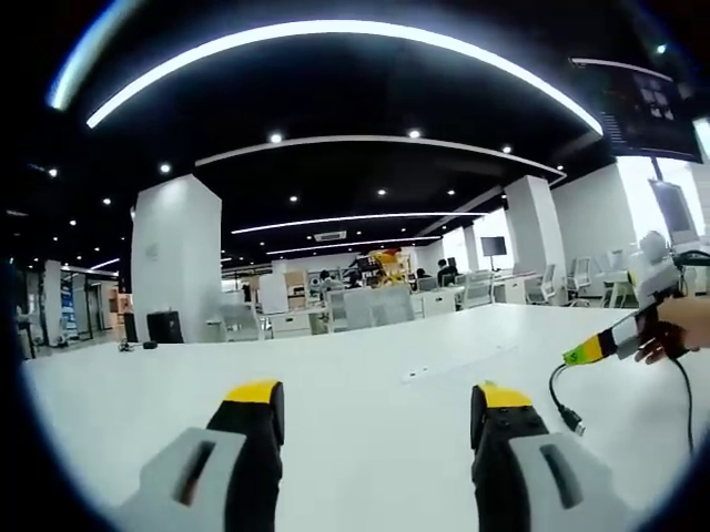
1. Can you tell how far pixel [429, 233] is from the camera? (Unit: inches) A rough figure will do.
219 inches.
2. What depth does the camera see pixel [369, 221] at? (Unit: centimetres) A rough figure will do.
511 centimetres.
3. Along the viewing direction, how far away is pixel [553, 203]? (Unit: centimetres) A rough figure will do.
337 centimetres.
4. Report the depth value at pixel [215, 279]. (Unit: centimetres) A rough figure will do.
266 centimetres.
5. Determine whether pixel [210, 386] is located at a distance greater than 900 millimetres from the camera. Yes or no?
No.
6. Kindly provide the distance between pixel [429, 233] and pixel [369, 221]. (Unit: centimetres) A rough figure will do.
153 centimetres.
